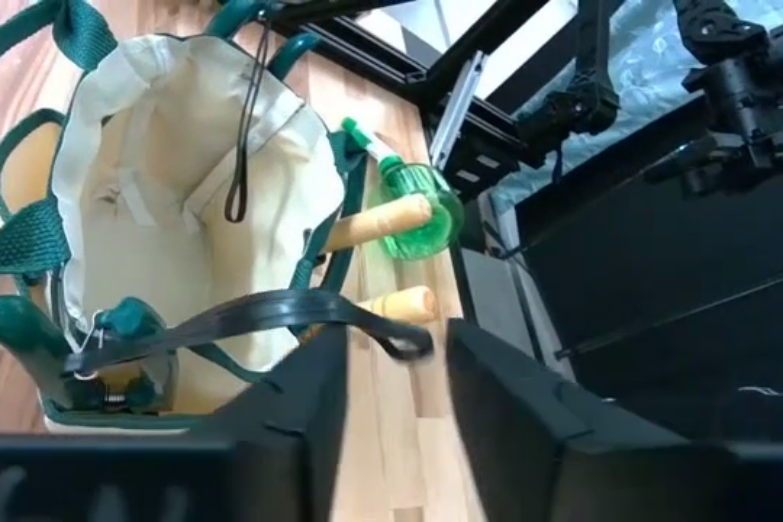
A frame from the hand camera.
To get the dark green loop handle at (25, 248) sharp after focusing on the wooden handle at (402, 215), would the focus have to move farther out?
No

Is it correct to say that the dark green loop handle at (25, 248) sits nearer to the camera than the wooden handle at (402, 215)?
Yes

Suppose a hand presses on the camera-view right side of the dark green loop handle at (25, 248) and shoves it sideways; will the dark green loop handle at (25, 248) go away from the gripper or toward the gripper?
Away from the gripper

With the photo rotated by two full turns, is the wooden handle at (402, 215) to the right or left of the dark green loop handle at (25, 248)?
Right

